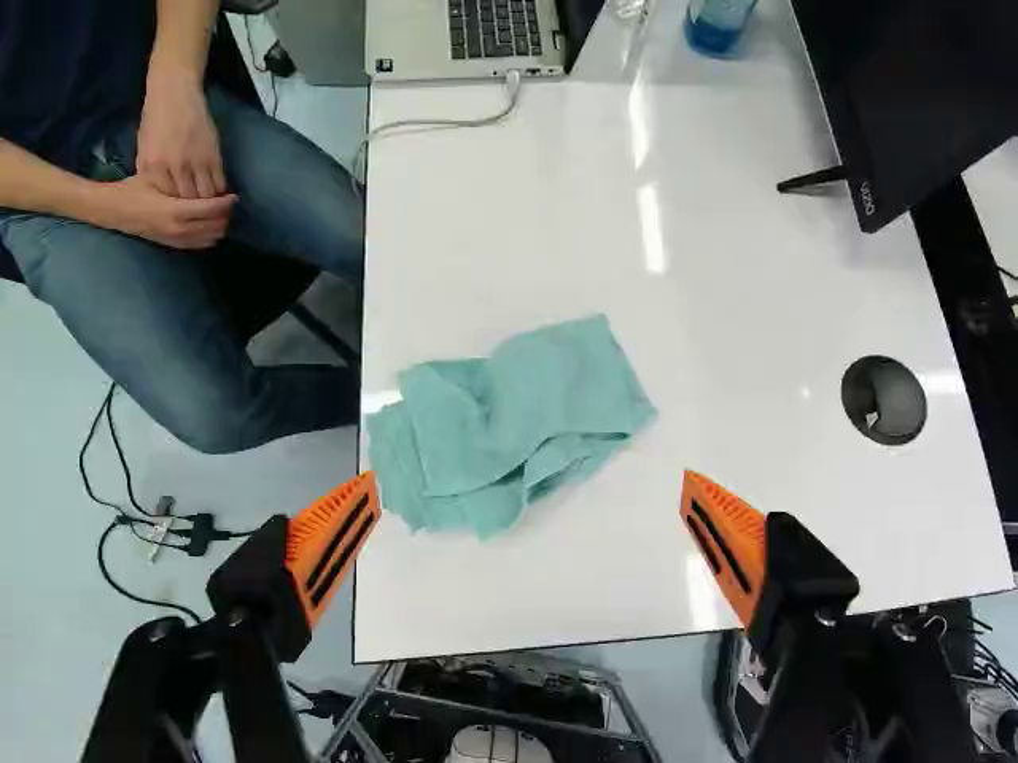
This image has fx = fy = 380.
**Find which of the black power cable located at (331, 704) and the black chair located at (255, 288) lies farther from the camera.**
The black power cable

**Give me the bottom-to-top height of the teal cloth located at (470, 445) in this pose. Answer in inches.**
2.4 inches

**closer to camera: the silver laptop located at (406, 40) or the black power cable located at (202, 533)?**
The silver laptop

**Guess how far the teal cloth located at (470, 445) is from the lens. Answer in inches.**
12.4 inches

